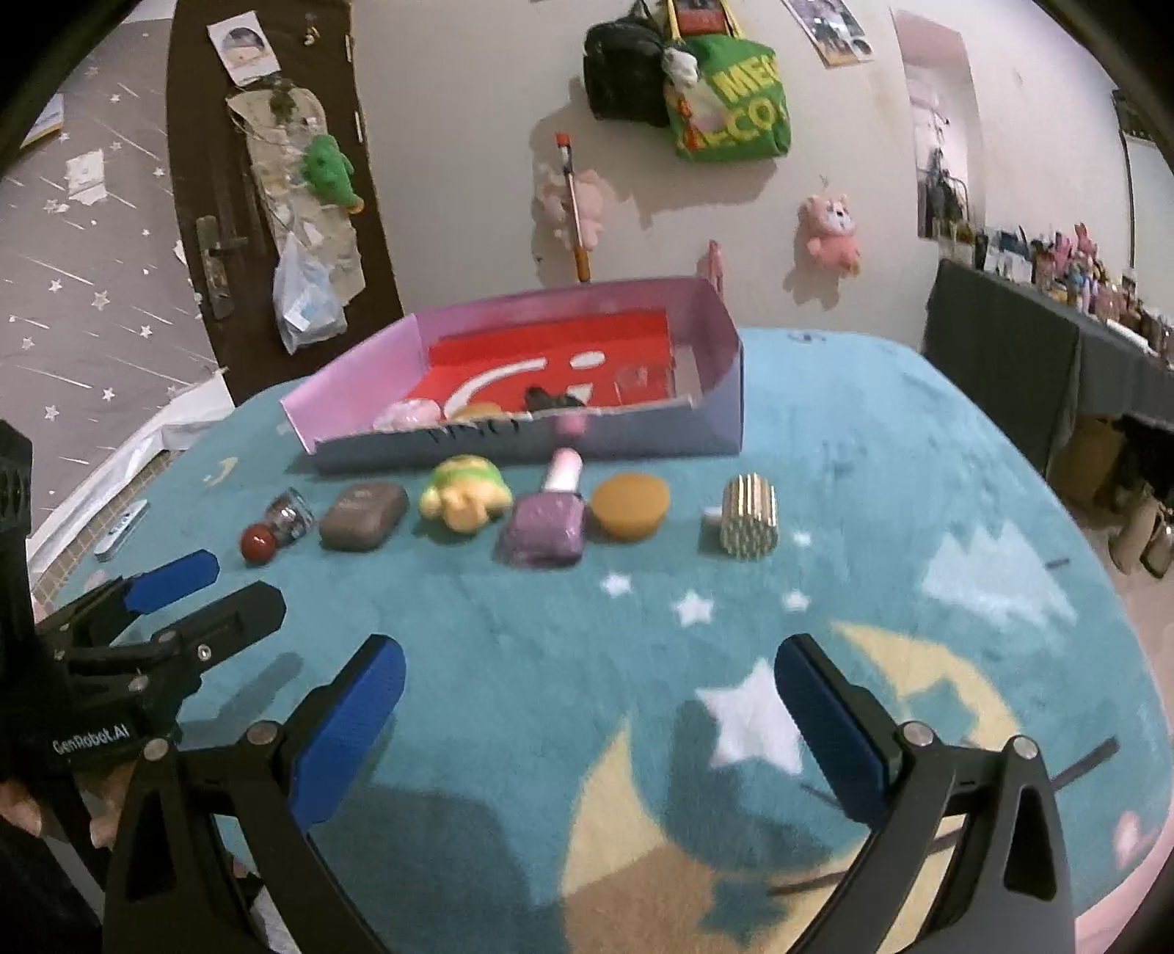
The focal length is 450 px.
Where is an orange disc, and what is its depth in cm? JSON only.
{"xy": [629, 505], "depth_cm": 20.7}
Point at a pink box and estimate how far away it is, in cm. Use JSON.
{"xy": [514, 441], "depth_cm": 25.9}
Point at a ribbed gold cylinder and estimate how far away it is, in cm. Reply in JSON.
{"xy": [749, 518], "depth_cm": 17.6}
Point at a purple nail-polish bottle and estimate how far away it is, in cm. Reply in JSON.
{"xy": [547, 518], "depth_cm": 20.2}
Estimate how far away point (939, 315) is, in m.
1.01
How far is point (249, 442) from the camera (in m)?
0.42
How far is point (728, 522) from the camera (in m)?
0.18
